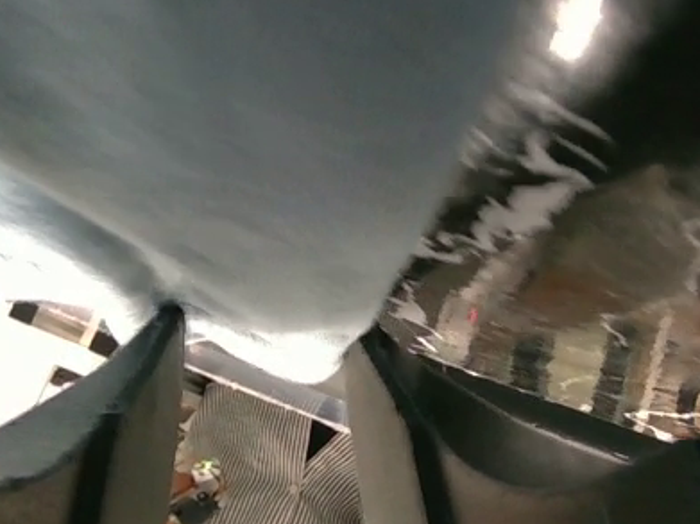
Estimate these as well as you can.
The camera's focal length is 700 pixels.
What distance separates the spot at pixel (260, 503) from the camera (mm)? ~928 millimeters
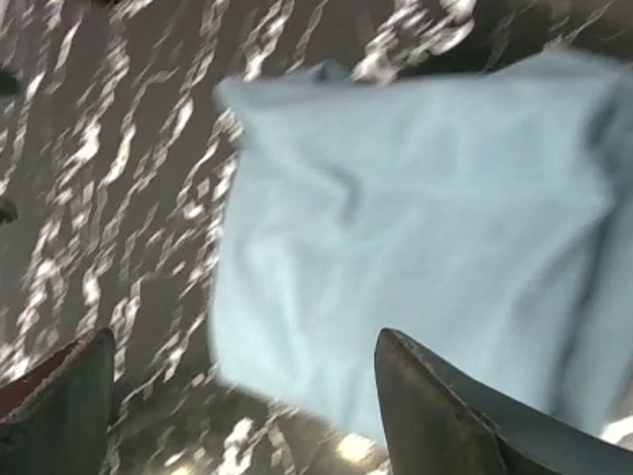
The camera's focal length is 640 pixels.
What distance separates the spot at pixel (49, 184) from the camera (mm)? ~626 millimeters
